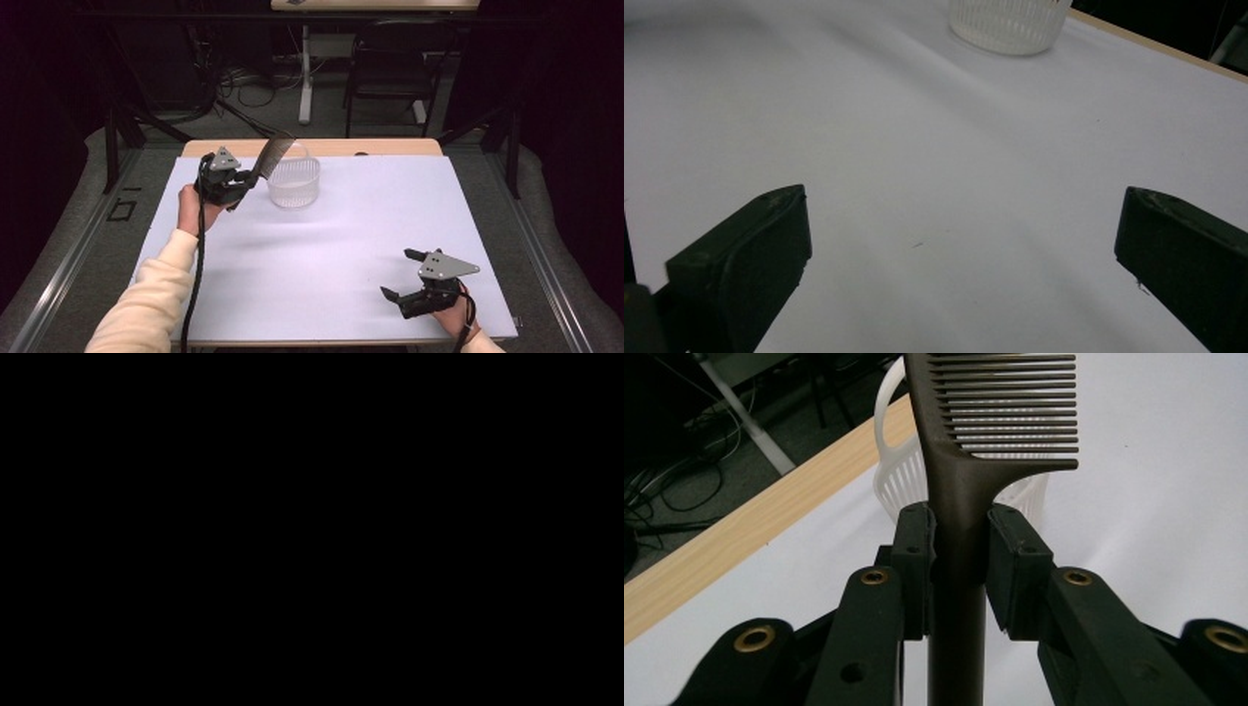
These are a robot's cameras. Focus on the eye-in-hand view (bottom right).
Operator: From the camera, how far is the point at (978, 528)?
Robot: About 0.099 m.
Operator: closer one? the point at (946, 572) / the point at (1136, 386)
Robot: The point at (946, 572).
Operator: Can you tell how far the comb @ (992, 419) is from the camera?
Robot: About 0.102 m.
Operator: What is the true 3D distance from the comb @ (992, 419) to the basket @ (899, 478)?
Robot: About 0.143 m.
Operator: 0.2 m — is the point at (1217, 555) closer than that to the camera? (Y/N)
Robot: N.
